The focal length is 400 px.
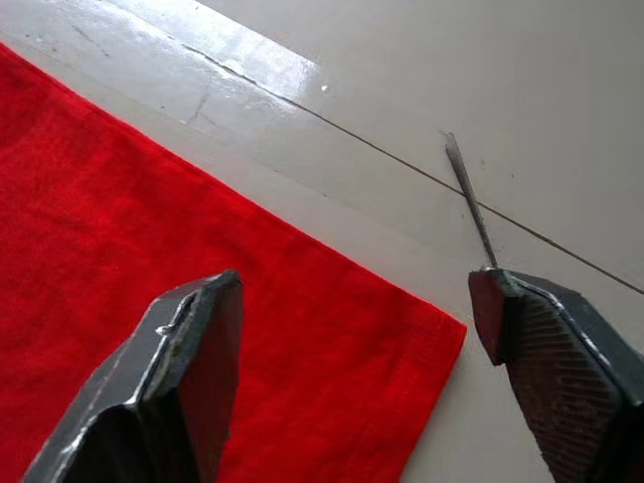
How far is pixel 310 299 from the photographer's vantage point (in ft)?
0.496

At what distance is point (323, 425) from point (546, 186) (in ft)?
0.491

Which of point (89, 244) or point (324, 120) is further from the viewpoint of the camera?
point (324, 120)

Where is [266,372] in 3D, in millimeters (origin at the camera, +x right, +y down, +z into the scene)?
(-20, 48, 141)

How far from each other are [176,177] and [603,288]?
0.193m

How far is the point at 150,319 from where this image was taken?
7.0 cm

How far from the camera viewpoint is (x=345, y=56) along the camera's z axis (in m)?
0.187

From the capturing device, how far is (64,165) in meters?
0.149

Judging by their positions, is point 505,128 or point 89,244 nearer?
point 89,244

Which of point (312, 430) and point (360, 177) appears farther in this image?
point (360, 177)

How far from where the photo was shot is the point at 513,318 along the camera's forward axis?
0.081 meters

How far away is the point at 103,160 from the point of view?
15.1 centimetres

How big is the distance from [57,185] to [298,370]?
11.3 centimetres

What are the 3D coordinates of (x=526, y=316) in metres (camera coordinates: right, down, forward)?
(0.040, 0.015, 0.078)

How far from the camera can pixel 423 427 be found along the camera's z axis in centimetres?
14.4

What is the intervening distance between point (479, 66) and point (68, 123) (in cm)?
19.1

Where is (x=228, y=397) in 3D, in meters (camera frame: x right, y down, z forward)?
(-0.020, 0.033, 0.082)

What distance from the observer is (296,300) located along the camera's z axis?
15.0cm

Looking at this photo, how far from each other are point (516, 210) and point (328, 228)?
9.0 centimetres

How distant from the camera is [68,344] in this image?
13.0 centimetres

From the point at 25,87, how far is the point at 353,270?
147mm
